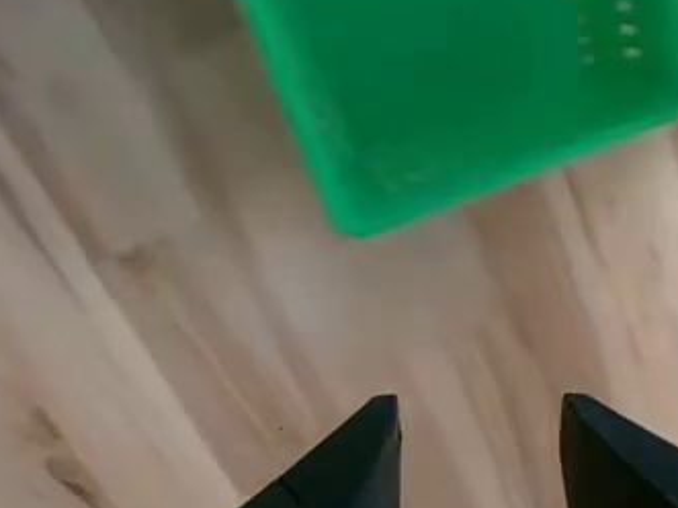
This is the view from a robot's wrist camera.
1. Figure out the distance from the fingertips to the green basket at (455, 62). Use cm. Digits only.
16.8
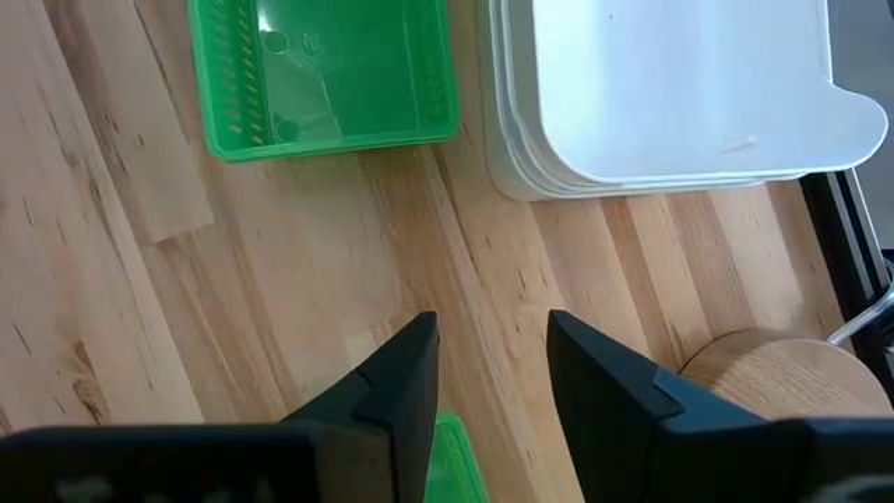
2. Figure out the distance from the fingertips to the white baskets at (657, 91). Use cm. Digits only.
24.0
